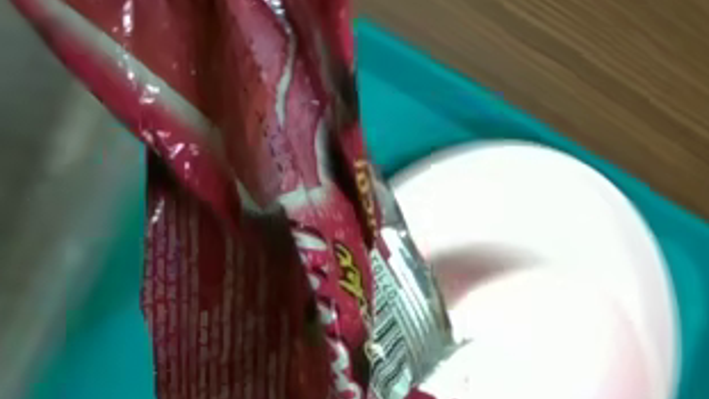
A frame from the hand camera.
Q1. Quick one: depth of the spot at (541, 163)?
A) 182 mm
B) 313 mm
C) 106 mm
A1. B

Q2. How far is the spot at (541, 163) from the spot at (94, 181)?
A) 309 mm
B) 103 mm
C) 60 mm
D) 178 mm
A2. D

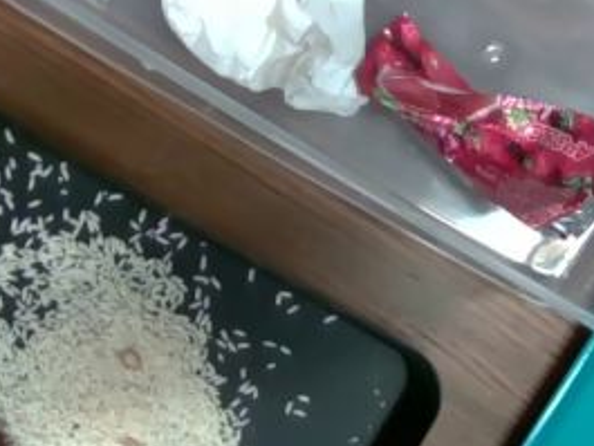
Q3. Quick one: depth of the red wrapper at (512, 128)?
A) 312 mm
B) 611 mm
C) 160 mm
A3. A

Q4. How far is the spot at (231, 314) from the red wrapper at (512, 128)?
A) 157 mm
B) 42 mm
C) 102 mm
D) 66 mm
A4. A

